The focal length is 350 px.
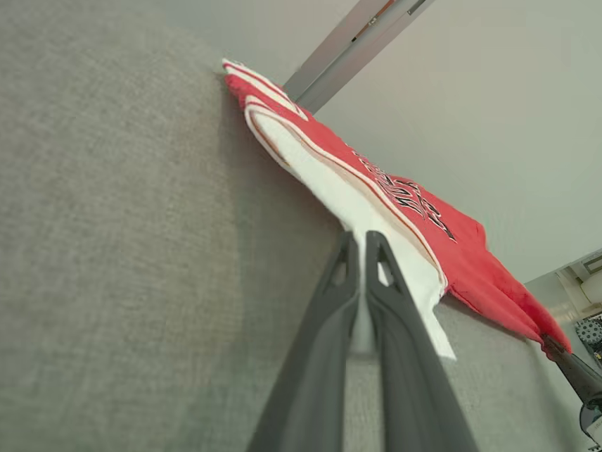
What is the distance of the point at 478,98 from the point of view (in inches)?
22.82

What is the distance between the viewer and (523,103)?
0.586 meters

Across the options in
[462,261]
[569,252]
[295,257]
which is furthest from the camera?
[569,252]

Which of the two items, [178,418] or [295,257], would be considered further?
[295,257]

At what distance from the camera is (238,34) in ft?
1.654

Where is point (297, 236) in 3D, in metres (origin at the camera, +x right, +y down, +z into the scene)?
(-0.002, 0.005, 0.174)

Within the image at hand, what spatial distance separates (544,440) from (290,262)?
10.36 inches

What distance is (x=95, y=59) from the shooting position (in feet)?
0.499

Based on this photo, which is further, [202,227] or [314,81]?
[314,81]

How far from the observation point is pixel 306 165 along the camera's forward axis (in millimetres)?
163

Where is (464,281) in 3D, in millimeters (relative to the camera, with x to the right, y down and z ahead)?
(131, 45, 263)

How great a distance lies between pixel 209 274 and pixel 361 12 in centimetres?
49.3

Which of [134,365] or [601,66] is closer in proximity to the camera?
[134,365]

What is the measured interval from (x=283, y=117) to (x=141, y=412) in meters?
0.145

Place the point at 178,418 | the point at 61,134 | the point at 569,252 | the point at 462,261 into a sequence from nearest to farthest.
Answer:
the point at 178,418 → the point at 61,134 → the point at 462,261 → the point at 569,252

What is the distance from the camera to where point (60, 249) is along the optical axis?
0.335 ft

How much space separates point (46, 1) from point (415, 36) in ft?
1.613

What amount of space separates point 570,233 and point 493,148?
47.3 centimetres

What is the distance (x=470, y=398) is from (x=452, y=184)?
1.993ft

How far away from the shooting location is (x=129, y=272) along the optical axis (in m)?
0.111

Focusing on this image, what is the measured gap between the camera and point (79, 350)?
0.301ft

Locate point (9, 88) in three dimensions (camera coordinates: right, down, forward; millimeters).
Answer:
(-93, -44, 118)

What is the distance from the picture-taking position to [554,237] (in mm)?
900
